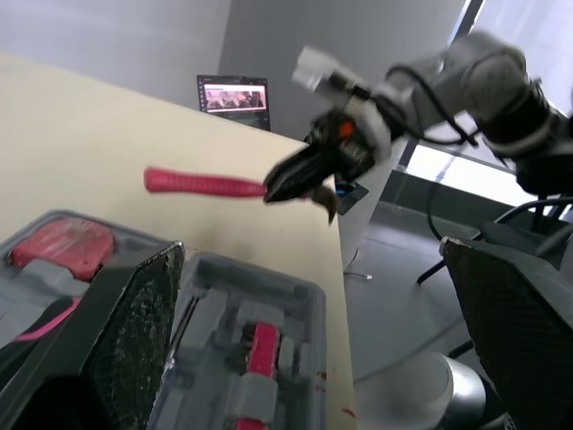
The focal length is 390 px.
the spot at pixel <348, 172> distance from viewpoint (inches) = 13.2
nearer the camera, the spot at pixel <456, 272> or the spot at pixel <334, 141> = spot at pixel <456, 272>
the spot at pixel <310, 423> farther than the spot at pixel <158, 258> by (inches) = 5.2
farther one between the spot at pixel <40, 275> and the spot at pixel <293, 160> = spot at pixel <293, 160>
